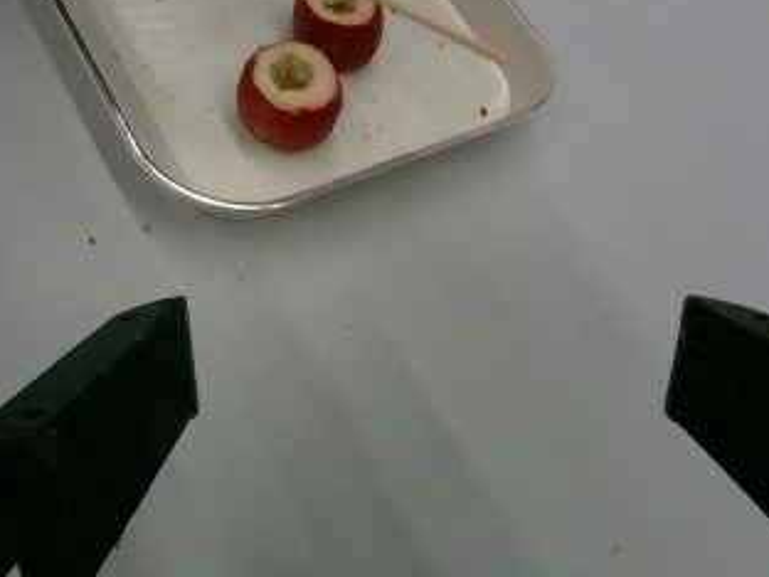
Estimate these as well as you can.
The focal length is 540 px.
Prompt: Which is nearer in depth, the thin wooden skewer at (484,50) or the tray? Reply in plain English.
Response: Between the thin wooden skewer at (484,50) and the tray, the one more in the foreground is the tray.

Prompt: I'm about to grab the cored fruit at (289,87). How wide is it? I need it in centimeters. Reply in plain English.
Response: To fit around the cored fruit at (289,87), the fingers should spread 2.9 cm.

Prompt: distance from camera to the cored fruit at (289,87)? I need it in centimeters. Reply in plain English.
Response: Measured from the camera, the cored fruit at (289,87) is 15.6 cm away.

